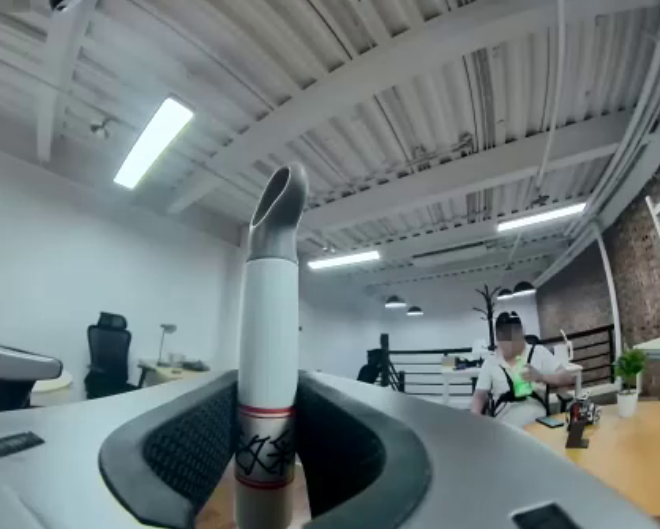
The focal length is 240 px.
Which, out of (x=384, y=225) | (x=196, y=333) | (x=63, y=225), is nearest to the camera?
(x=63, y=225)

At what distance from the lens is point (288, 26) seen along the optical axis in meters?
1.683

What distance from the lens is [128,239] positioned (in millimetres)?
3333

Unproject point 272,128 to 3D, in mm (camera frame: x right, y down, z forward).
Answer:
(-662, -1719, 2676)

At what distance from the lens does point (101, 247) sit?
2.885 metres

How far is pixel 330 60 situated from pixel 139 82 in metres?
2.341

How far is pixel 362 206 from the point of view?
4591 millimetres

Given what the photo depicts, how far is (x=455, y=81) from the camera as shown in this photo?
2.428 m

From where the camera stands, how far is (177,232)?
4283 mm

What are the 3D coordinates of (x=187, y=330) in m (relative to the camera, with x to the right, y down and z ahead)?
(-2.908, 1.468, 4.341)

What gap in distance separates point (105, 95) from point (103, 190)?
1852 millimetres

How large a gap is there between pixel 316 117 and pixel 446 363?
5533 mm

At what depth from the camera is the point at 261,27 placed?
5.437 feet

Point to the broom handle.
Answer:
[267, 292]

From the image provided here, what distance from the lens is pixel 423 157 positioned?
3758 millimetres

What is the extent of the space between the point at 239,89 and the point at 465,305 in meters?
9.423

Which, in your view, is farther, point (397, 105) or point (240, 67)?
point (397, 105)

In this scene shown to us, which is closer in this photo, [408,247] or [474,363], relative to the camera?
[474,363]
